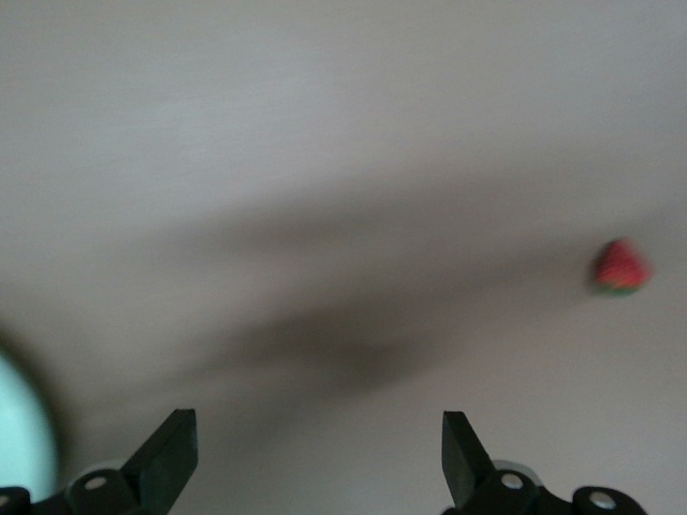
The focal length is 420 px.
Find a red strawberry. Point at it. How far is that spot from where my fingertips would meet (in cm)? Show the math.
Where the fingertips would meet: pixel (320, 419), depth ≈ 16.4 cm
Red strawberry: pixel (620, 270), depth ≈ 29.2 cm
Forward = object depth - fingertip depth = 29.2 - 16.4 = 12.8 cm
Right of the fingertips ≈ 20.4 cm
Down from the fingertips ≈ -5.6 cm
Total distance = sqrt(forward^2 + right^2 + down^2) = sqrt(12.8^2 + 20.4^2 + (-5.6)^2) = 24.7 cm
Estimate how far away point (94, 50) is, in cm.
21.8
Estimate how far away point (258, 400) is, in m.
0.277
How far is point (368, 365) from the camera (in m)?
0.286
